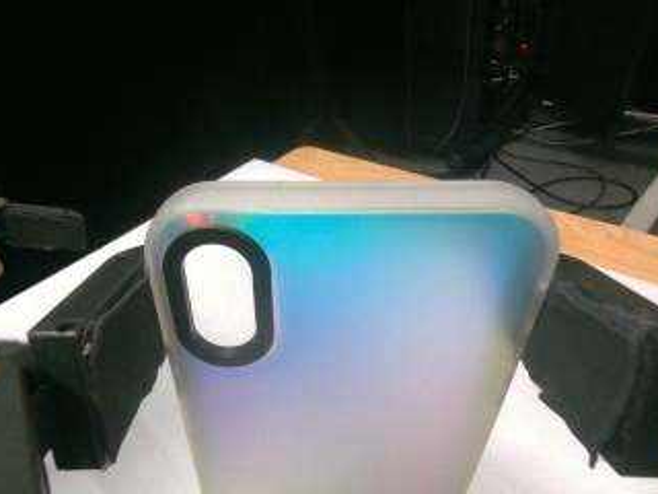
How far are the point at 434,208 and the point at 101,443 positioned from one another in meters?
0.06

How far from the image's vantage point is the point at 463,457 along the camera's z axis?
0.10 meters

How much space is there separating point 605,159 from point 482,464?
5.754ft

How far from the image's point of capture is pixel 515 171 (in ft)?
5.64

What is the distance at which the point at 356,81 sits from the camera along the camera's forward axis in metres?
1.53

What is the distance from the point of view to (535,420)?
11.47 inches

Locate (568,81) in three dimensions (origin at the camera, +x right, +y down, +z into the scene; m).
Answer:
(0.901, -0.627, 1.756)

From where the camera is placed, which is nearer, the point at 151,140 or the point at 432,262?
the point at 432,262

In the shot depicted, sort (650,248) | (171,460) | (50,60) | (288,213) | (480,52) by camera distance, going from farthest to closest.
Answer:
(480,52)
(50,60)
(650,248)
(171,460)
(288,213)

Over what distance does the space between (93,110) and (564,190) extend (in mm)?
1478

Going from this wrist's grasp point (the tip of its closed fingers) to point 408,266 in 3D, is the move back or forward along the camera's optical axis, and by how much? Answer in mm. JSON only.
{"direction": "back", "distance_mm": 40}

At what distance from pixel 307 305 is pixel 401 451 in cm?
4.3

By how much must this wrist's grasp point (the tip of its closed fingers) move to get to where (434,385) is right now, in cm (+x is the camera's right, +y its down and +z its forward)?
(2.0, 2.0, -2.7)

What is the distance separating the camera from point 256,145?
1.52m

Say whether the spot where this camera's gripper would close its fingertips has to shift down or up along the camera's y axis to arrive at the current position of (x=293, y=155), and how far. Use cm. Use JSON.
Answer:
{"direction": "up", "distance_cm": 14.4}

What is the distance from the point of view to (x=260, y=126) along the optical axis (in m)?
1.51

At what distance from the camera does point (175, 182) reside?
128.9 cm

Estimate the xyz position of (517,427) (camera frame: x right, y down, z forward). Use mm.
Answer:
(117, 113, 289)

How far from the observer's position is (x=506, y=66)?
69.86 inches

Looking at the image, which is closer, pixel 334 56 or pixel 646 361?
pixel 646 361

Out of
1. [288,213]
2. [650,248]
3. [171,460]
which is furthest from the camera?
[650,248]

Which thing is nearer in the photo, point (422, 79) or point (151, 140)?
point (151, 140)

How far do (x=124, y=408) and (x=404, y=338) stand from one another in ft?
0.16

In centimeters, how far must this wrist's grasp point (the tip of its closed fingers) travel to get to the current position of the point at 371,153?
157.3

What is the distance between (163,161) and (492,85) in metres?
1.20

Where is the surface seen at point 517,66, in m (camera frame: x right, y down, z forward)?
(0.729, -0.702, 1.796)

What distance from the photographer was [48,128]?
93.8 cm
